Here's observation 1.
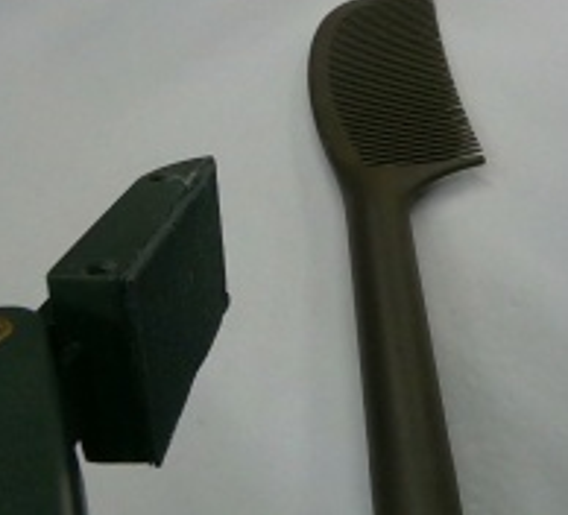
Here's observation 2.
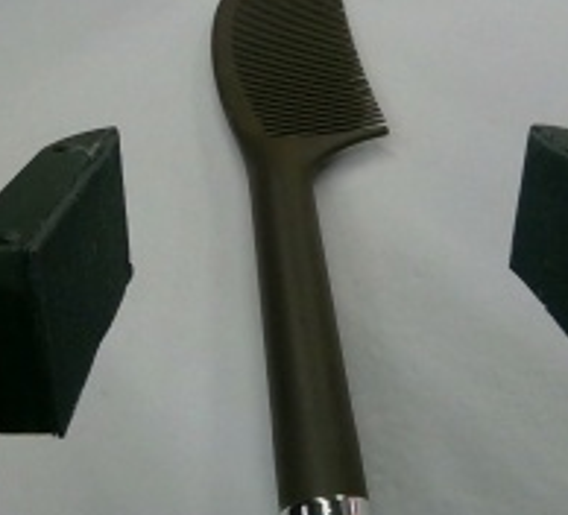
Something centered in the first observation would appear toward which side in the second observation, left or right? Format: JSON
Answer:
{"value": "left"}
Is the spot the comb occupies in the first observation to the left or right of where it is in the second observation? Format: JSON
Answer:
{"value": "right"}
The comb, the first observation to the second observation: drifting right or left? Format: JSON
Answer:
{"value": "left"}
